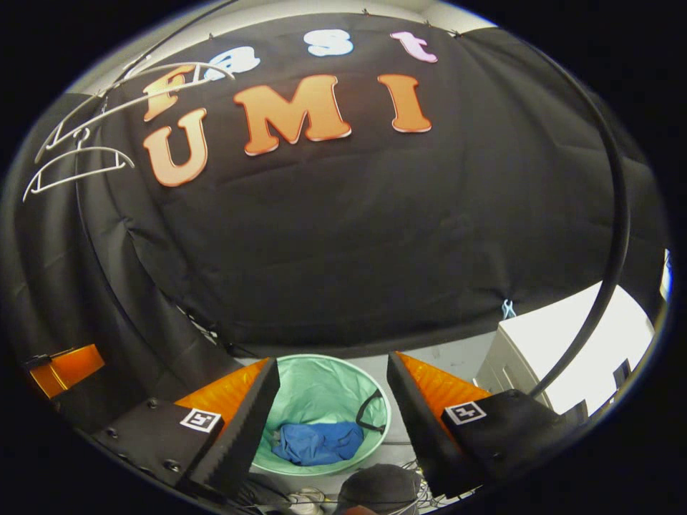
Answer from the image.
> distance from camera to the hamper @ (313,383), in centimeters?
The z-distance from the camera to the hamper @ (313,383) is 56.4 cm.
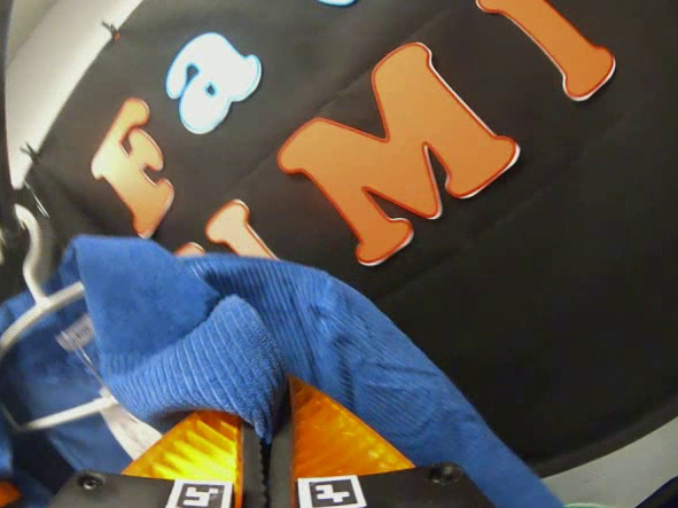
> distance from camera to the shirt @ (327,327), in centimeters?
The z-distance from the camera to the shirt @ (327,327) is 18.2 cm.
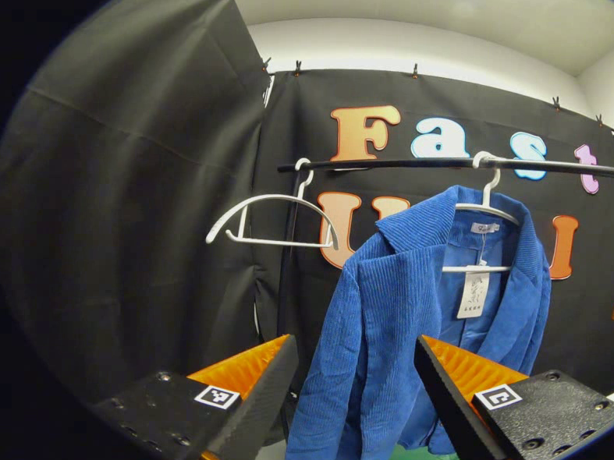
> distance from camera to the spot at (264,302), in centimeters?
The z-distance from the camera to the spot at (264,302) is 103.0 cm.
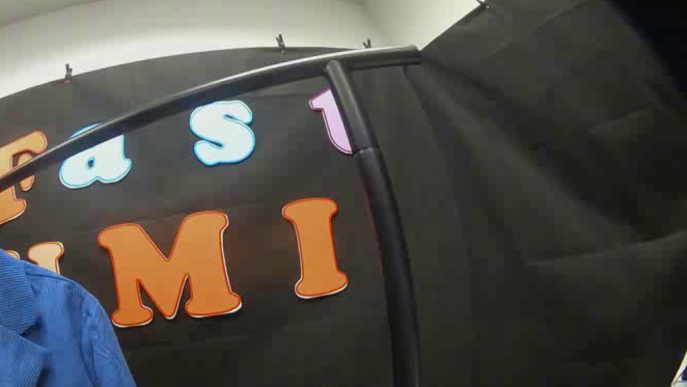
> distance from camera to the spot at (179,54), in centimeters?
The z-distance from the camera to the spot at (179,54) is 104.6 cm.
